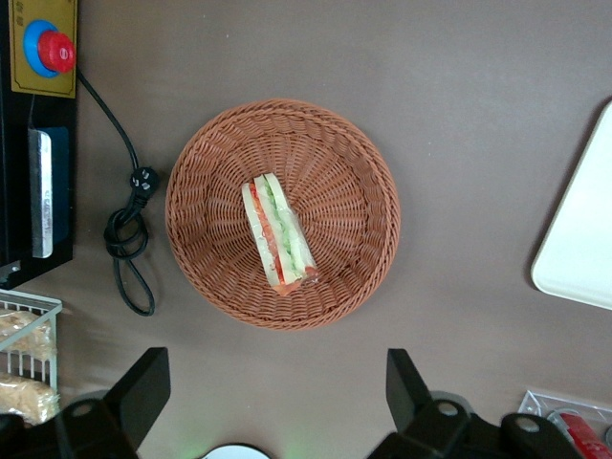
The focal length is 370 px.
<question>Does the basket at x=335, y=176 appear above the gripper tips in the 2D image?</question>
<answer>yes</answer>
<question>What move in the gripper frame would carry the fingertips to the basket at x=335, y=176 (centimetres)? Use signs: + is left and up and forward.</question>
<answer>(-4.8, 7.4, 32.7)</answer>
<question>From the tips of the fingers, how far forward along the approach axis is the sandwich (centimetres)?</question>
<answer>24.5</answer>
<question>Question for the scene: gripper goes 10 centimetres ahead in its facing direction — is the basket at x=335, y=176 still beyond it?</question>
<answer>yes</answer>
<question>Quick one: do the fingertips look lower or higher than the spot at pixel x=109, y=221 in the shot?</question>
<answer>lower</answer>
